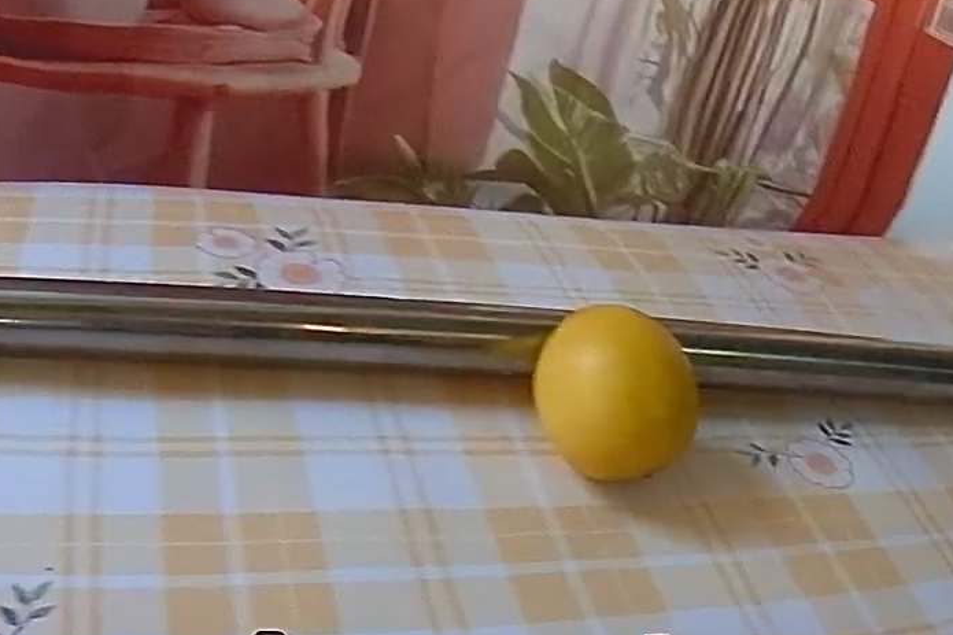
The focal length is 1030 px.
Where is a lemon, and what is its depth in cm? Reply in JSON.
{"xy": [616, 386], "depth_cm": 33.7}
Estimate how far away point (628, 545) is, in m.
0.343
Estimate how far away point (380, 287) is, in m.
0.435
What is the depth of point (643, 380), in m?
0.338
